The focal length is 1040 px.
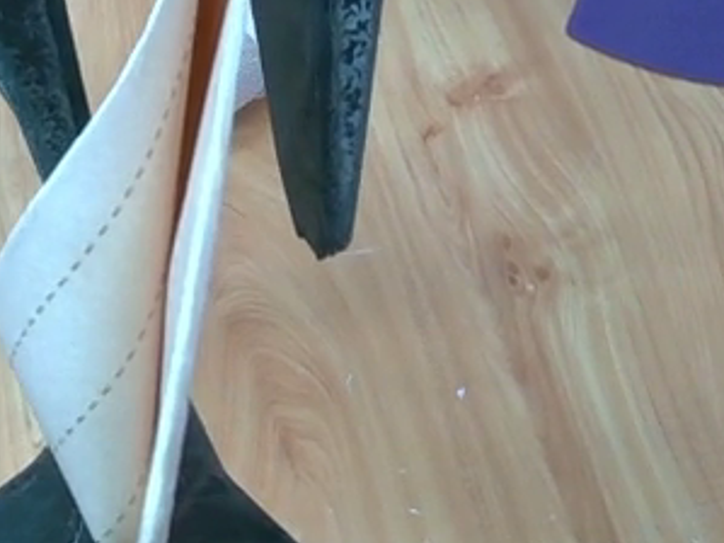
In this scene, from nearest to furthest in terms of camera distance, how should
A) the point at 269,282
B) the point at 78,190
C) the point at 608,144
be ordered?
the point at 78,190, the point at 269,282, the point at 608,144

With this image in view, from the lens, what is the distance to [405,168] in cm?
43.6

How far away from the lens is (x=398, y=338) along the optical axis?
39.7 centimetres

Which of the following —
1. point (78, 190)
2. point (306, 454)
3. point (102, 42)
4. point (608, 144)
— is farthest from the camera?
point (102, 42)

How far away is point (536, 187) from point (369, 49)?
313mm

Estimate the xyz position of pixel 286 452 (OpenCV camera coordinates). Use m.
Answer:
(-0.028, 0.065, 0.375)

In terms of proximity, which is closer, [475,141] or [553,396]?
[553,396]

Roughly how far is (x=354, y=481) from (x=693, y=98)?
0.701 ft

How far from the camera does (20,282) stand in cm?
7.8

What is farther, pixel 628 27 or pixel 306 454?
pixel 628 27

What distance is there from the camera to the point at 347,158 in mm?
133

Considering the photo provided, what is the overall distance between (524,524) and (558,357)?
2.53 inches

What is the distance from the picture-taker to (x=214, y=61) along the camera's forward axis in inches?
3.11

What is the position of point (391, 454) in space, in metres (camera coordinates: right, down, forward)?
(0.009, 0.065, 0.374)

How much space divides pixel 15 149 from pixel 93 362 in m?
0.395

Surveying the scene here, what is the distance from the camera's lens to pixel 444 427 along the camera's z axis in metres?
0.380

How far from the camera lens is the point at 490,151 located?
44.0 cm

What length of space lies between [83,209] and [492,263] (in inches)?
13.56

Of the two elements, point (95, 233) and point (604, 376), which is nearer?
point (95, 233)

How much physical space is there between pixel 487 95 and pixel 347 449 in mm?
169

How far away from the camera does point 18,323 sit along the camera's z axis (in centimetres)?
7.9

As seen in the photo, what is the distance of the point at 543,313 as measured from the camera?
0.403 m

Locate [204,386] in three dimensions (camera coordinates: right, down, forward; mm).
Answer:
(-60, 43, 388)
